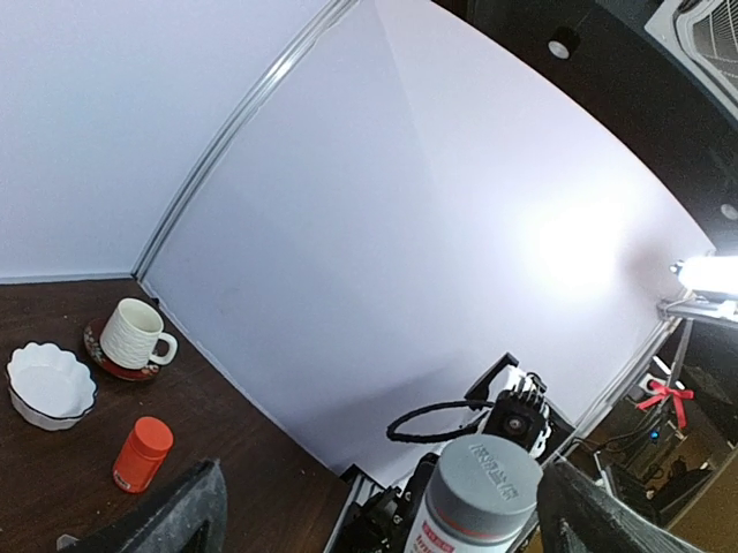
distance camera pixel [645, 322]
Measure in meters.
0.698 meters.
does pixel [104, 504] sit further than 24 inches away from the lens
No.
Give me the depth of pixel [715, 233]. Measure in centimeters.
224.8 centimeters.
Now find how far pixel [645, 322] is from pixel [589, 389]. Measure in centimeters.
19.1 centimeters.
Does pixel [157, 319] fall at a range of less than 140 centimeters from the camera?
Yes.
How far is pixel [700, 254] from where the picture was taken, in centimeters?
66.6 centimeters.
